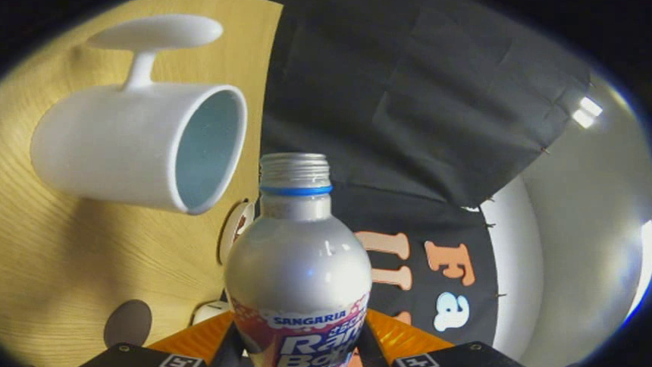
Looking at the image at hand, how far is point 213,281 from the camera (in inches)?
18.59

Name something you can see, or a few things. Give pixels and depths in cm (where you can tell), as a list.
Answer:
- table [53,258]
- bottle [297,266]: 8.0 cm
- dark disc [128,323]: 16.4 cm

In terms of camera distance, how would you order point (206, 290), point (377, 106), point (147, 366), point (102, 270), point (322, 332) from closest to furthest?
point (147, 366) < point (322, 332) < point (102, 270) < point (206, 290) < point (377, 106)

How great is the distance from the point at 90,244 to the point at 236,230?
0.369 meters

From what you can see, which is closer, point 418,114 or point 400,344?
point 400,344

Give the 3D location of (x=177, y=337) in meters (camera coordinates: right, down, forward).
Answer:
(-0.068, 0.079, 0.077)

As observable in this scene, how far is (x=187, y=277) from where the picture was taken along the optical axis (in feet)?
1.083

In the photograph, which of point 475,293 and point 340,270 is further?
point 475,293

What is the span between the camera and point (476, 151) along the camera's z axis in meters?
0.832

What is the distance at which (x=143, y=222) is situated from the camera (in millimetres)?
208

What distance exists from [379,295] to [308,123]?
2.381ft

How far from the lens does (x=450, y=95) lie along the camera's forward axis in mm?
668

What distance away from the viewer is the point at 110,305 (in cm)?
14.3

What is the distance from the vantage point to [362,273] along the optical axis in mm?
92

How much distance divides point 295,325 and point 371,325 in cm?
4.9

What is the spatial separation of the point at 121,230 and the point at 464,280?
3.676ft

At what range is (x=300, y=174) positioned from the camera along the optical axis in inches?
3.59

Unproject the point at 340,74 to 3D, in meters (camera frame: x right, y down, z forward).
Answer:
(0.053, -0.375, 0.676)
